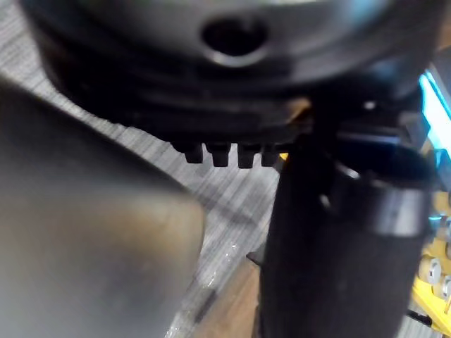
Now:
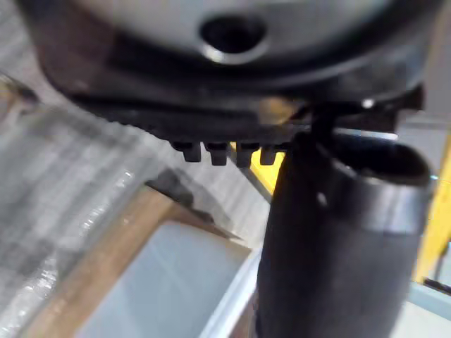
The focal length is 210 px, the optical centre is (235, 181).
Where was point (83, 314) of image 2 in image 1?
out of view
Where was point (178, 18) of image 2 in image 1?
moved
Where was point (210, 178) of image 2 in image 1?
hidden
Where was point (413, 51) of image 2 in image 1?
on the gripper
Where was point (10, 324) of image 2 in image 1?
out of view
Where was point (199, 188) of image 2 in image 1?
hidden
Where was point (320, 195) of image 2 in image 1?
on the gripper
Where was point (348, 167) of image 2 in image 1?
on the gripper
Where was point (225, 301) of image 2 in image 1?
out of view
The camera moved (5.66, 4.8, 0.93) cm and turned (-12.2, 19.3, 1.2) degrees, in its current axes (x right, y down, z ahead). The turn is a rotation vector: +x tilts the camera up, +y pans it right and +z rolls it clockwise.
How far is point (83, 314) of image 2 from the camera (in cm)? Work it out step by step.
In image 1: out of view, so can't triangulate
Estimated depth ≈ 57.0 cm
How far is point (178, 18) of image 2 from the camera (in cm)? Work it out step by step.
In image 1: it moved, so can't triangulate
Estimated depth ≈ 4.1 cm
